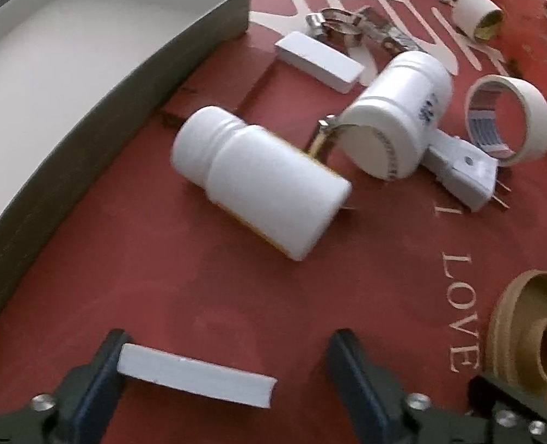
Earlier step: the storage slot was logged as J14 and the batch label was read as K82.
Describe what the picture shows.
A gripper's dark fingers reach over a red surface scattered with white bottles, small blocks, a roll of tape and other small items, with a pale, dark-sided tray at the upper left.
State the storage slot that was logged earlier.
The storage slot was logged as J14.
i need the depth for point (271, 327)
12.2 cm.
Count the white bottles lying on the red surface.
Two bottles.
